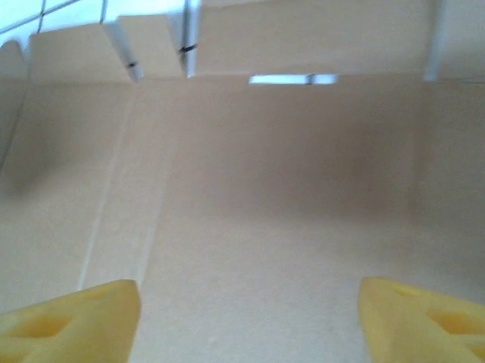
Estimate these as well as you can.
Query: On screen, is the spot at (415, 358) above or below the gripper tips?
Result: Below
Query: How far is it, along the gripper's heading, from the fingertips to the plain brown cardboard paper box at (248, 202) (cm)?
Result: 9.8 centimeters
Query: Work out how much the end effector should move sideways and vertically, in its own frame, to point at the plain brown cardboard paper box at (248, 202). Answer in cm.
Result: Right by 0.1 centimeters and down by 2.3 centimeters
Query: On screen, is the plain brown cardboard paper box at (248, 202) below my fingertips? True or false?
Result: False
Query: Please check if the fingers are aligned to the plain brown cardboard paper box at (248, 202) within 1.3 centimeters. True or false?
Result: False
